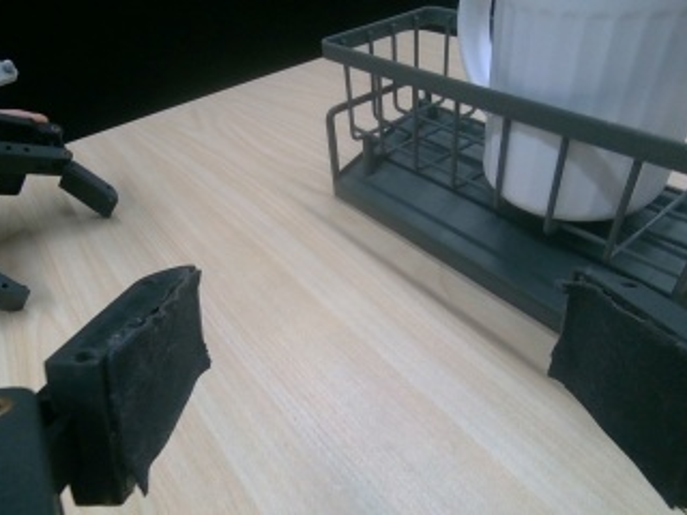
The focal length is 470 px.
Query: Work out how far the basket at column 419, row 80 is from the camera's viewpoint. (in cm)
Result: 21.8 cm
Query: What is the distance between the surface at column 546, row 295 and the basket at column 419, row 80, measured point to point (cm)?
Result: 11.7 cm
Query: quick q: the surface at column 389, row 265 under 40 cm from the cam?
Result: yes
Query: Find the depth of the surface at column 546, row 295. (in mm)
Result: 221 mm
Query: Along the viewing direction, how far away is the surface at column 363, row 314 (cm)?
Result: 24.1 cm
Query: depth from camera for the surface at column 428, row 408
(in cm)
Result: 19.7 cm
